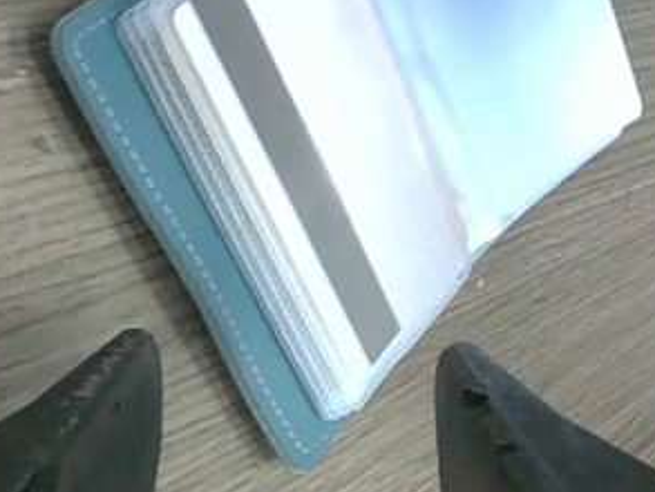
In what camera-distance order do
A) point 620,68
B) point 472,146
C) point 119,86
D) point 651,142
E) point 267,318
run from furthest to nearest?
point 651,142
point 620,68
point 472,146
point 267,318
point 119,86

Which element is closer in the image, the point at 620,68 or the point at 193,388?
the point at 193,388

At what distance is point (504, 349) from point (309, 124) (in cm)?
10.2

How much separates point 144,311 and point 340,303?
0.135 ft

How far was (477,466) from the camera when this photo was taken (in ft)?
0.37

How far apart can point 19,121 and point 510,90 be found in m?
0.13

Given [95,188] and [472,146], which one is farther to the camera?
[472,146]

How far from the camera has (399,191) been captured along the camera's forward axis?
0.22m

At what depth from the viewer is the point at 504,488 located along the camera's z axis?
0.321 feet

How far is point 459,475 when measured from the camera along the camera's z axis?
0.12 meters

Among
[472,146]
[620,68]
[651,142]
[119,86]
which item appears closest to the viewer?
[119,86]

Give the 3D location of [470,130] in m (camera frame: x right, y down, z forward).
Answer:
(0.035, -0.028, 0.237)

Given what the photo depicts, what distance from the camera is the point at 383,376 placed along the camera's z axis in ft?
0.70

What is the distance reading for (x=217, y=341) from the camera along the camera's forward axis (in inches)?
7.48

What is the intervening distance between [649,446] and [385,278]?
157 mm

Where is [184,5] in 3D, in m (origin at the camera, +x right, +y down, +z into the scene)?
(-0.026, -0.043, 0.174)

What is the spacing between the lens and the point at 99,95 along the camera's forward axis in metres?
0.17

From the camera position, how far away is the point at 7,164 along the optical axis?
0.17 m

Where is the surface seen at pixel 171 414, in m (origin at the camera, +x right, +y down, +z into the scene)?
(-0.031, 0.033, 0.190)

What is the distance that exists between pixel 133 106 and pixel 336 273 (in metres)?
0.06

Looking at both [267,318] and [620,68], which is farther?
[620,68]

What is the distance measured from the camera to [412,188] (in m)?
0.22
